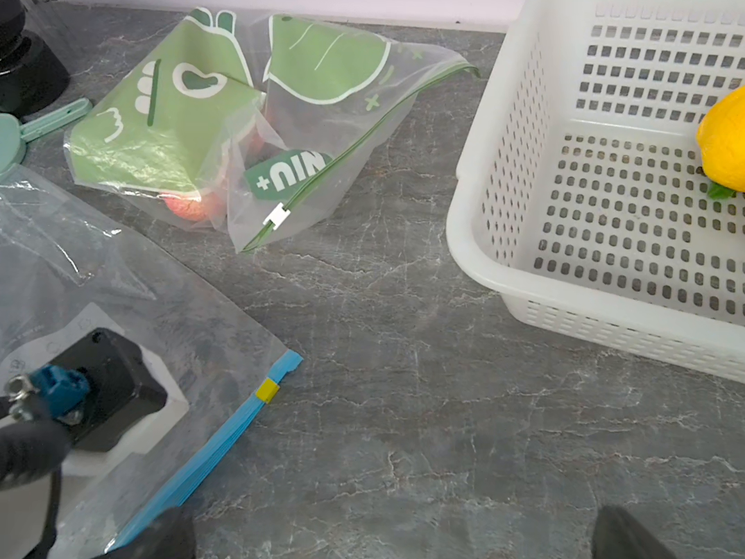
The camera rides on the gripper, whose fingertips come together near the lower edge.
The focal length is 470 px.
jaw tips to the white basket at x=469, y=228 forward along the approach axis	169 mm
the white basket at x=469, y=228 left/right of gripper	Right
